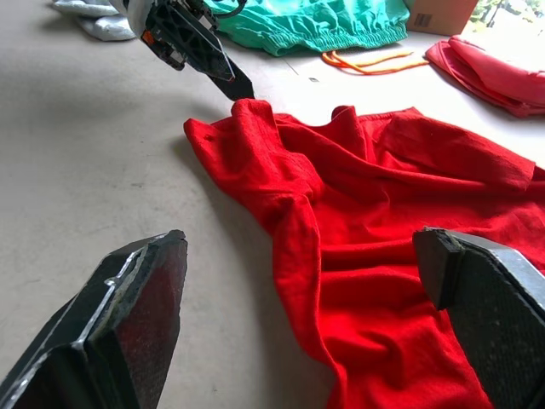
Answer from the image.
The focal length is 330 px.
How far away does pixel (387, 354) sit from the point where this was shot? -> I'd estimate 177 millimeters.
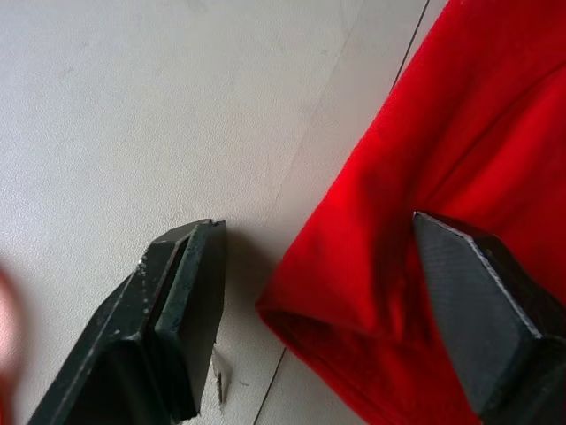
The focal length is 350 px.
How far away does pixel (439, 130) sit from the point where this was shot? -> I'd estimate 98 millimeters.
